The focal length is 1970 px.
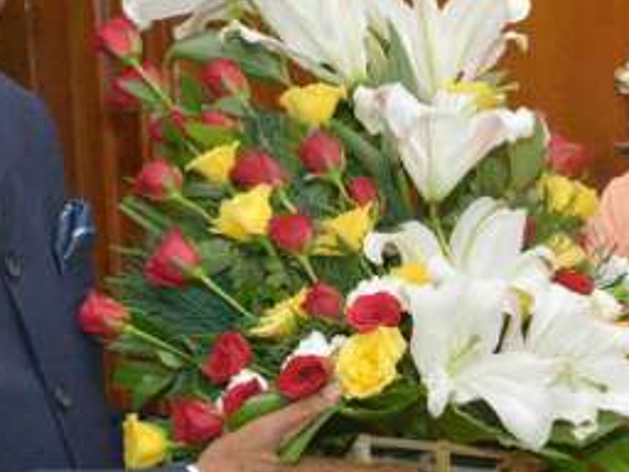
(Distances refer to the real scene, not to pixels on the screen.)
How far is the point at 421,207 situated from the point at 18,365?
1.55 ft

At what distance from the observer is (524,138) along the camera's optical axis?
213cm

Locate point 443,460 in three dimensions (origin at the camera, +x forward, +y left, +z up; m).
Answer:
(1.97, -0.13, -0.22)

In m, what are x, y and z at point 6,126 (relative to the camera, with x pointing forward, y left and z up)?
(2.41, 0.38, 0.13)

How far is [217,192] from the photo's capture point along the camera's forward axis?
209 centimetres

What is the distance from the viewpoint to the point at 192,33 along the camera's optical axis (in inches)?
88.5

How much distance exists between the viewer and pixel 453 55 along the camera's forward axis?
211 cm

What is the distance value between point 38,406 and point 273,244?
0.35 m

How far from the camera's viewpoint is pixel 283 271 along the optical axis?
2027 millimetres

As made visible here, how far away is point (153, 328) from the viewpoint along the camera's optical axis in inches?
83.6

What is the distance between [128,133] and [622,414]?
5.24ft

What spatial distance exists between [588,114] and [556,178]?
7.07 feet

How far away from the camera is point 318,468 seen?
6.58ft

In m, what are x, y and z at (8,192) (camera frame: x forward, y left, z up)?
(2.30, 0.35, 0.05)

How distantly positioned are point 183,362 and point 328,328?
0.20 metres

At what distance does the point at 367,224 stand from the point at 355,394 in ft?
0.64

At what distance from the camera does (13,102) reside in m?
2.48

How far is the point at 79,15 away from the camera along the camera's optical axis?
3.35 m
